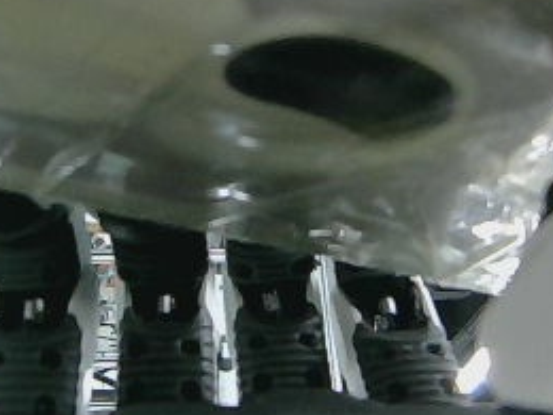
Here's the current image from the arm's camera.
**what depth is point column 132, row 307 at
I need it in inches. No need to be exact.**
7 in

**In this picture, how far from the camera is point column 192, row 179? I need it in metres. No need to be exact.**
0.15 m

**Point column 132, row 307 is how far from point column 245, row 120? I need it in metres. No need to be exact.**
0.05 m

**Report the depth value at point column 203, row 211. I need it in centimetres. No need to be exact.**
15 cm

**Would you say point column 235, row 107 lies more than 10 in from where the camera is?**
no

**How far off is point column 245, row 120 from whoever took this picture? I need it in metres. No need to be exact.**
0.15 m

